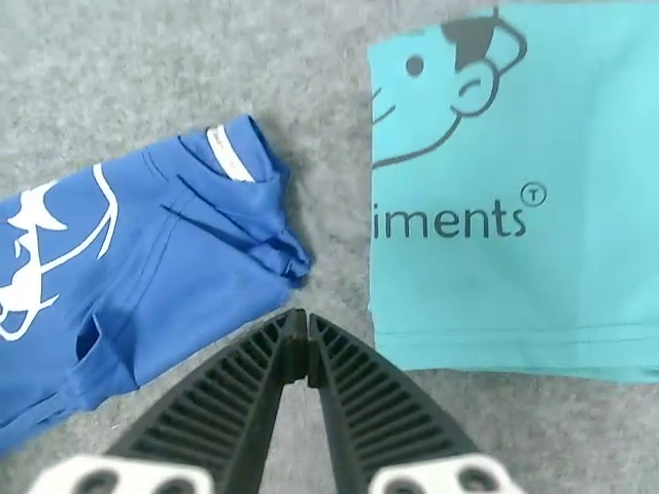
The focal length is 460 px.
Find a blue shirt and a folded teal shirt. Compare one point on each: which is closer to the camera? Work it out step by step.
Blue shirt: at (153, 277), depth ~ 26.4 cm
Folded teal shirt: at (515, 207), depth ~ 21.8 cm
Comparison: 21.8 < 26.4
Closer: folded teal shirt
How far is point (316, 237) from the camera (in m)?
0.279
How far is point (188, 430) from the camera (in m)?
0.087
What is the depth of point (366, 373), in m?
0.107
